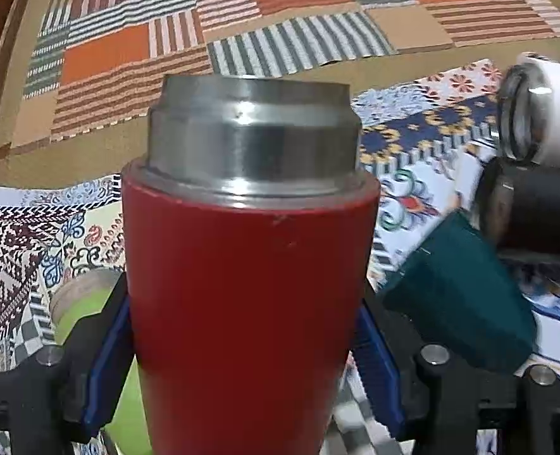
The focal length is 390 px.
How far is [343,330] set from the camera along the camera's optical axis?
0.300 feet

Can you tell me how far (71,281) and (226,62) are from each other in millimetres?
485

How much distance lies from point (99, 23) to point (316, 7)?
1.451 feet

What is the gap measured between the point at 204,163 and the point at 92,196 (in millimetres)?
482

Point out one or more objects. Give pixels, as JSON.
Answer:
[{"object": "lime-green bottle", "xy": [92, 310]}]

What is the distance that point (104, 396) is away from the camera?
0.073m

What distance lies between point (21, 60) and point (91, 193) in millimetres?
443

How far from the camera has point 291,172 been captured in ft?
0.243

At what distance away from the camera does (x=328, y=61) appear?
0.560 metres

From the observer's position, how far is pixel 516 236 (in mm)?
187

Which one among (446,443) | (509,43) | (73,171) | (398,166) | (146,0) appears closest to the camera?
(446,443)

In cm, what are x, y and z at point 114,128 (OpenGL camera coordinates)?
(-25.0, 14.8, -53.9)

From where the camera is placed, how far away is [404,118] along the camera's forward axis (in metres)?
0.296

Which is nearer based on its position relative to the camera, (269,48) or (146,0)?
(269,48)

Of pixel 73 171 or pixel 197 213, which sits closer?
pixel 197 213

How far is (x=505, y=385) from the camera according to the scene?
72mm

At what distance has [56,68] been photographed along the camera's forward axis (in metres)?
0.612

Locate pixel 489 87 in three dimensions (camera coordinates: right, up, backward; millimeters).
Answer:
(345, 213, -534)
